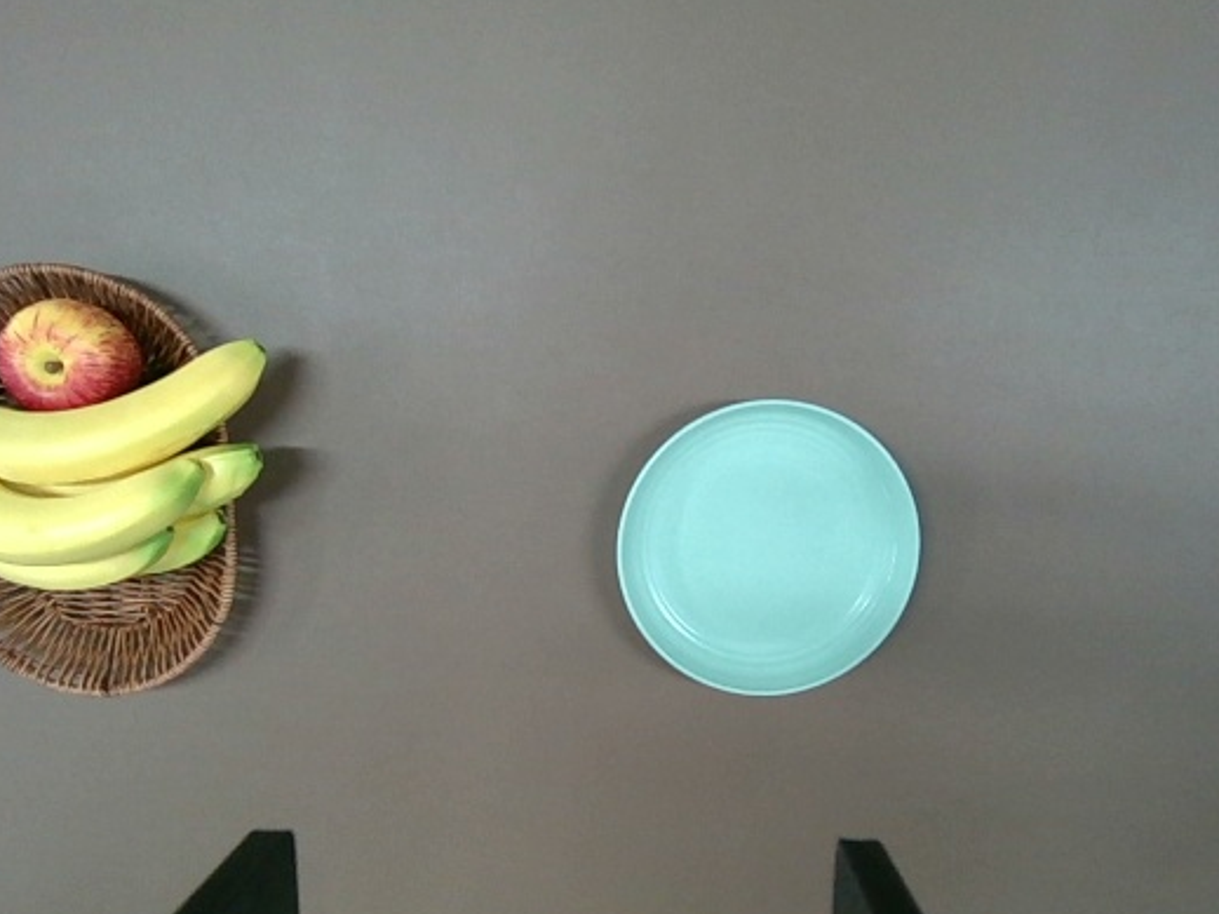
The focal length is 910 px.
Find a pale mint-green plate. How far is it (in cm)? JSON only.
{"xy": [771, 525], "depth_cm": 61.4}
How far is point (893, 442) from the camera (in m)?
0.606
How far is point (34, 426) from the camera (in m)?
0.520
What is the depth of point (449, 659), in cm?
63.8
